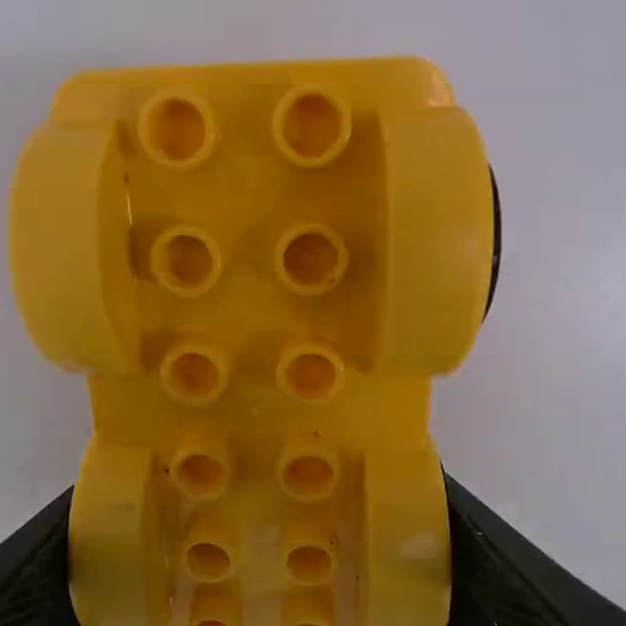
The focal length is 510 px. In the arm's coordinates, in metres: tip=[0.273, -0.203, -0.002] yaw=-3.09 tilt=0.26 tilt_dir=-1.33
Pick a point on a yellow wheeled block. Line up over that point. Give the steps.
Yellow wheeled block: at (253, 314)
Where the gripper would land: (260, 502)
Offset right in the picture ≈ 0.000 m
Offset up in the picture ≈ 0.039 m
Picture right, in the arm's axes = (cos(yaw), sin(yaw)) = (cos(-3.09), sin(-3.09)) = (-0.999, -0.052)
Picture up, in the arm's axes = (-sin(yaw), cos(yaw)) = (0.052, -0.999)
Move = offset right × picture right + offset up × picture up = 0.000 × (-0.999, -0.052) + 0.039 × (0.052, -0.999) = (0.002, -0.039) m
Target = tip + move = (0.273, -0.203) + (0.002, -0.039) = (0.275, -0.242) m
Length of the move = √(0.002² + (-0.039)²) = 0.039 m
Lined up before moving (within 0.02 m)? 0.039 ≥ 0.02, so no
